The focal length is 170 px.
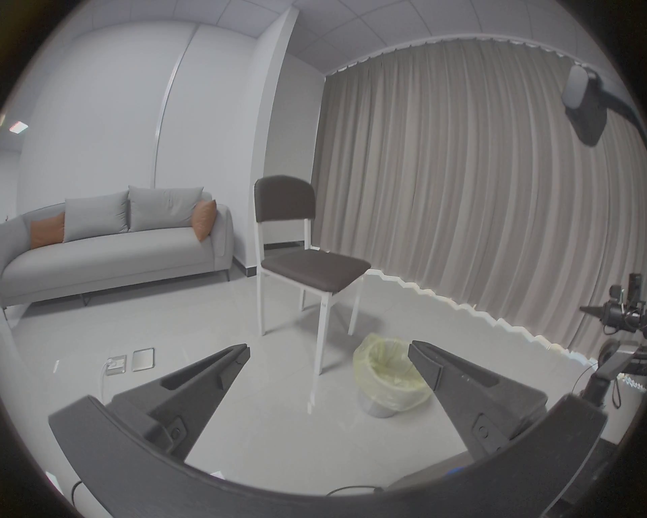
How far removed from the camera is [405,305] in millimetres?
1332

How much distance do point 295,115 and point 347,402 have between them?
2.975 metres

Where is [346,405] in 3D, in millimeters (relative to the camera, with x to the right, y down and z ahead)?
(84, 555, 542)

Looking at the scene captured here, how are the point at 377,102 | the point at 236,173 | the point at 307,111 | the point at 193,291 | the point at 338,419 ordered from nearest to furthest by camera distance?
1. the point at 338,419
2. the point at 193,291
3. the point at 236,173
4. the point at 377,102
5. the point at 307,111

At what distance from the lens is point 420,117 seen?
136.3cm

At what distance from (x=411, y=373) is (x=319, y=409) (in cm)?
36.8

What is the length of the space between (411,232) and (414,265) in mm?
344

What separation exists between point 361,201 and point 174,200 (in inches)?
77.57

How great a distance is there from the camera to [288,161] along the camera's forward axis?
7.105 feet

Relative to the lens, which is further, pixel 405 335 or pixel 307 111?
pixel 307 111

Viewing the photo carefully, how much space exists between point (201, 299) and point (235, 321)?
1.260ft

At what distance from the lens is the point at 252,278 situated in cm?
149.2

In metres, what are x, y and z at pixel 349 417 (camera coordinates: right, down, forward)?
(0.093, 0.571, 0.493)

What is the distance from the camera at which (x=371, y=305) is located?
130.3 cm

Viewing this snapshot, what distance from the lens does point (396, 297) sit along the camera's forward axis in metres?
1.452

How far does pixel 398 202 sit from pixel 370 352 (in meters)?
1.567

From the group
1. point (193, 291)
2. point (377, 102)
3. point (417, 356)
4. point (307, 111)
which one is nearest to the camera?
point (417, 356)

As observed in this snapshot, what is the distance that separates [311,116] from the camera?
2.155 meters

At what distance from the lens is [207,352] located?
26.53 inches

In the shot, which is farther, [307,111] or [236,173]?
[307,111]

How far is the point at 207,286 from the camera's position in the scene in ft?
4.066

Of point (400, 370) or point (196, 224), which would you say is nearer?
point (400, 370)

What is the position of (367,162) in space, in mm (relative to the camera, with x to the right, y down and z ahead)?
(512, -1151, 1854)
